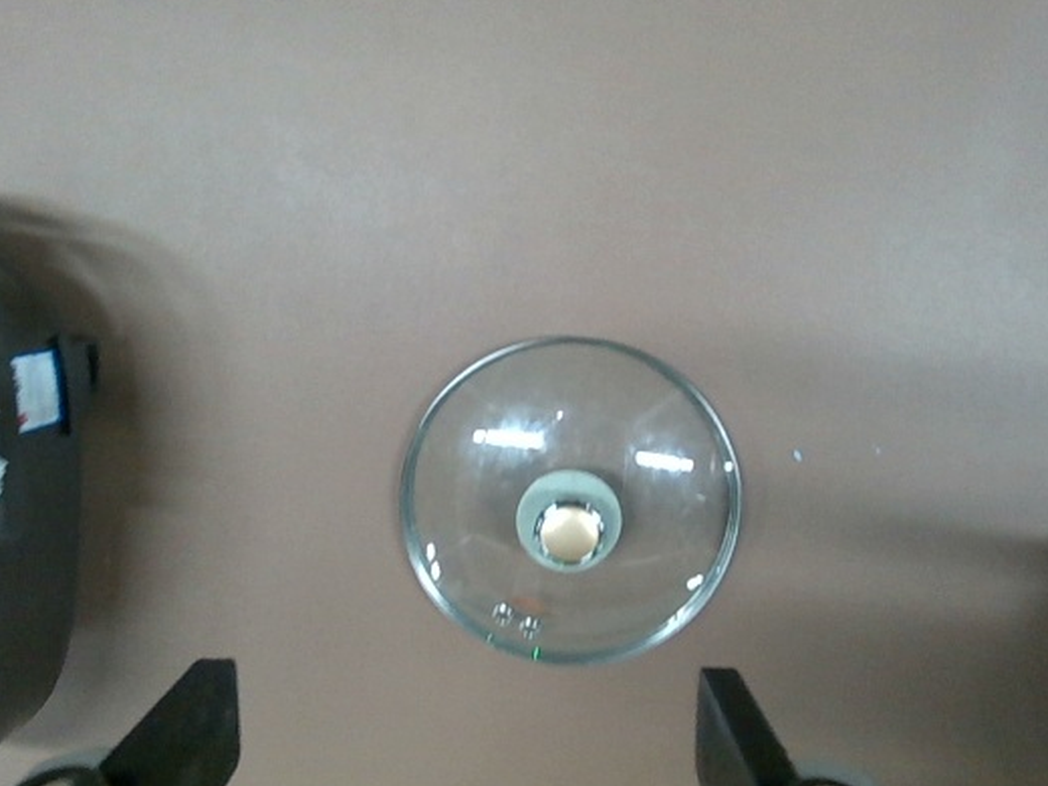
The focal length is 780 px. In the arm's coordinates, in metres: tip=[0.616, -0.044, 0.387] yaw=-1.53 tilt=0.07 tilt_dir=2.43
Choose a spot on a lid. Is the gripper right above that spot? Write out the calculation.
Lid: at (573, 484)
Where the gripper would land: (529, 425)
Gap right in the image: about 0.030 m
Gap up in the image: about -0.034 m
Image right, in the arm's axes = (cos(yaw), sin(yaw)) = (cos(-1.53), sin(-1.53)) = (0.041, -0.999)
Image up, in the arm's axes = (-sin(yaw), cos(yaw)) = (0.999, 0.041)
Move = gap right * image right + gap up * image up = 0.030 * (0.041, -0.999) + (-0.034) * (0.999, 0.041) = (-0.033, -0.031) m
New position = tip + move = (0.616, -0.044) + (-0.033, -0.031) = (0.583, -0.075) m
Distance to move = sqrt((-0.033)^2 + (-0.031)^2) = 0.045 m
Lined up (within 0.02 m)? 0.045 >= 0.02, so no
